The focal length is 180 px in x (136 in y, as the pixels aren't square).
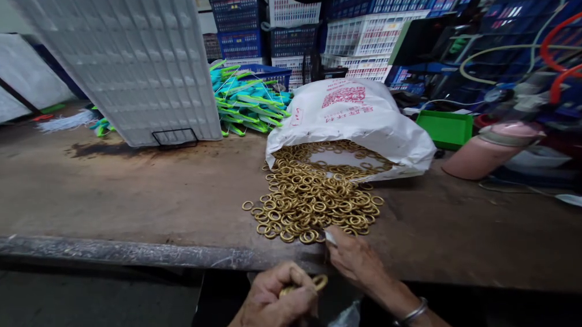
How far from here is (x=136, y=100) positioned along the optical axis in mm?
461

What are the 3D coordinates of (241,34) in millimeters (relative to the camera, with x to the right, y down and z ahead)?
(-636, -2247, 2073)

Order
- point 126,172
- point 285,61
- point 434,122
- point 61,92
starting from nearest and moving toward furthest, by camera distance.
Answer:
1. point 126,172
2. point 434,122
3. point 61,92
4. point 285,61

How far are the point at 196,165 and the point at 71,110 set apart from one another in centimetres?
148.2

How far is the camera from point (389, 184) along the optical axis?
53.7 cm

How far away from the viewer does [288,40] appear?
2141 mm

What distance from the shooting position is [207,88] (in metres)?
0.511

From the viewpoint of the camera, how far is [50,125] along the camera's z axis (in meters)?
0.739

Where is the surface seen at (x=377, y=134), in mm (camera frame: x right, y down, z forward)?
(196, -92, 465)

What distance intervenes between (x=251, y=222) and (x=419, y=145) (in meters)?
0.473

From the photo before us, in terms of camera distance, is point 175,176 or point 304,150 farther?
point 304,150

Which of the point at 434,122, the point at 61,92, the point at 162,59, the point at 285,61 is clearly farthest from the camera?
the point at 285,61

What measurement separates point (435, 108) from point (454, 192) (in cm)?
64.5

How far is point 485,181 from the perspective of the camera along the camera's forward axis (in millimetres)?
587

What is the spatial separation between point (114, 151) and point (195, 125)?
380 mm

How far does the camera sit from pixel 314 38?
2176 millimetres

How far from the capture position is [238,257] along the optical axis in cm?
34.3

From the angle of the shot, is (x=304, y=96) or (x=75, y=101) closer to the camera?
(x=304, y=96)

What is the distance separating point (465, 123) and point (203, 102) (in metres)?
0.958

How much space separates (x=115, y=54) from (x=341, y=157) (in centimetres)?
75.0

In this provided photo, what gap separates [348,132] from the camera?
0.443 m

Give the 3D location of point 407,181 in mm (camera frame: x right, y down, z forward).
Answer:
(295, 58, 555)
